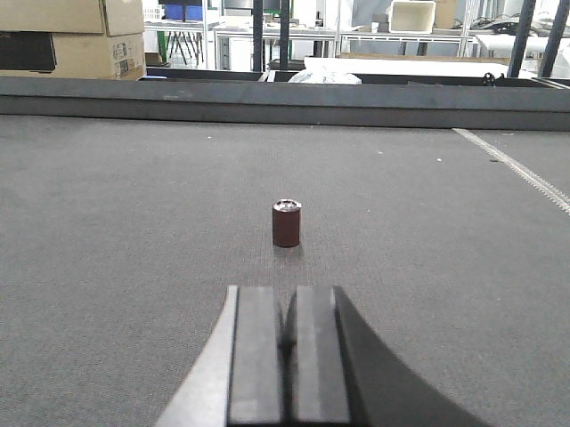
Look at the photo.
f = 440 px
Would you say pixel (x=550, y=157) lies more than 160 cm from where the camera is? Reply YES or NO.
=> NO
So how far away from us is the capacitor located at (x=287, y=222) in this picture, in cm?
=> 43
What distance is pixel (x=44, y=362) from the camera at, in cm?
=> 30
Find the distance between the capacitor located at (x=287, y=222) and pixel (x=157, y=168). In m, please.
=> 0.29
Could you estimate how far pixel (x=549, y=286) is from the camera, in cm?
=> 40
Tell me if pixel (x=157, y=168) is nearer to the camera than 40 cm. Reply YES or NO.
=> NO
